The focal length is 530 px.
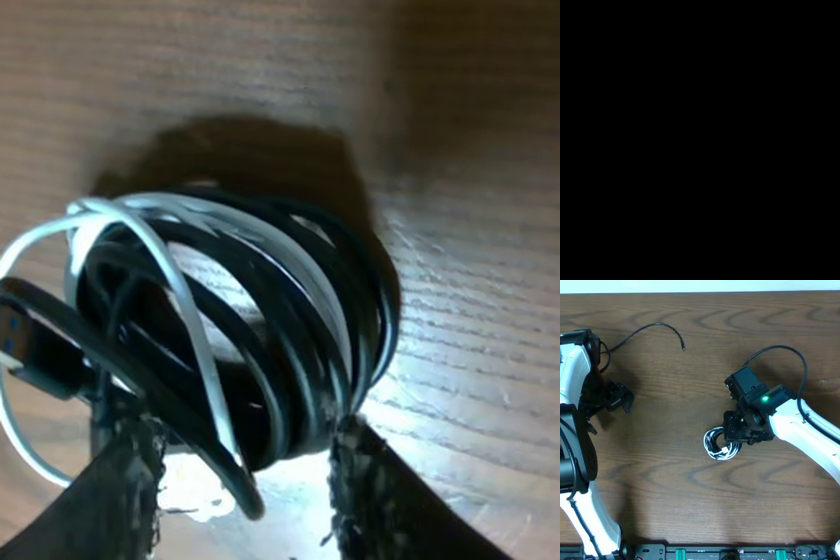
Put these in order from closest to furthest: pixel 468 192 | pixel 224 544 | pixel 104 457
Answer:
pixel 104 457, pixel 468 192, pixel 224 544

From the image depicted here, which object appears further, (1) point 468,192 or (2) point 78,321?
(1) point 468,192

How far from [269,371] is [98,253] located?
0.046 metres

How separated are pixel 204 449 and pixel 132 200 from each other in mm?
55

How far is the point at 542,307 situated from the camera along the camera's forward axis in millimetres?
135

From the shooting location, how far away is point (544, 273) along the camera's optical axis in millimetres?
132

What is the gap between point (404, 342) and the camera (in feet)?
0.480

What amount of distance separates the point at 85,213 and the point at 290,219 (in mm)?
47

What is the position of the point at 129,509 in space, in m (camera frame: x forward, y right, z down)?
(0.071, -0.021, 0.031)

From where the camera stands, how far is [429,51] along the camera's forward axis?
11.8cm

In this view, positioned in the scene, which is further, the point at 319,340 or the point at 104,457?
the point at 319,340

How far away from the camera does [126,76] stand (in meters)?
0.134

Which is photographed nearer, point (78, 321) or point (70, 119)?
point (78, 321)

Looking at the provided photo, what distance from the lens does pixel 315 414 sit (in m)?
0.117

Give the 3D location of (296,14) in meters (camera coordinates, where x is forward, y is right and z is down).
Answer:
(0.121, 0.003, -0.060)

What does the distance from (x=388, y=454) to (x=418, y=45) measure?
0.087 m

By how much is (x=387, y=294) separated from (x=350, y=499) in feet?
0.211

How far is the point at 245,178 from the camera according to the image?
13.8 cm

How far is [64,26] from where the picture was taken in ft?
0.434

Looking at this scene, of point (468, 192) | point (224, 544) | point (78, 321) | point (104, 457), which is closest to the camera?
point (104, 457)

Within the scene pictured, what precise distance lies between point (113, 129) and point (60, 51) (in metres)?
0.024

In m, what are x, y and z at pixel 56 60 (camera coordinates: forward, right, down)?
(0.136, -0.060, -0.059)

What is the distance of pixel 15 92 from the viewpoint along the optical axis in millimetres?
142
